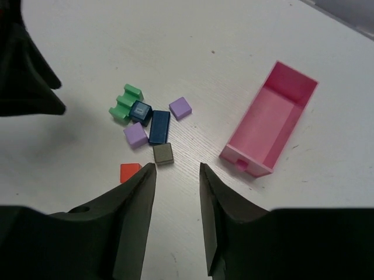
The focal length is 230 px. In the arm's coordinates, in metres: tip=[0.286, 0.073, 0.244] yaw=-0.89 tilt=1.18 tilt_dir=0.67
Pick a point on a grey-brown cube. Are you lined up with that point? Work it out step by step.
Grey-brown cube: at (162, 154)
Going straight down, the gripper lands at: (181, 194)
Error right in the picture ≈ -0.030 m
Error up in the picture ≈ 0.060 m
Picture right, in the arm's axes = (cos(yaw), sin(yaw)) = (cos(-0.89), sin(-0.89)) = (0.629, -0.777)
Picture up, in the arm's axes = (-sin(yaw), cos(yaw)) = (0.777, 0.629)
Move = error right × picture right + error up × picture up = -0.030 × (0.629, -0.777) + 0.060 × (0.777, 0.629) = (0.028, 0.061) m
New position = tip + move = (0.286, 0.073) + (0.028, 0.061) = (0.314, 0.134) m
Length of the move = √(0.028² + 0.061²) = 0.067 m
Lined up (within 0.02 m)? 0.067 ≥ 0.02, so no
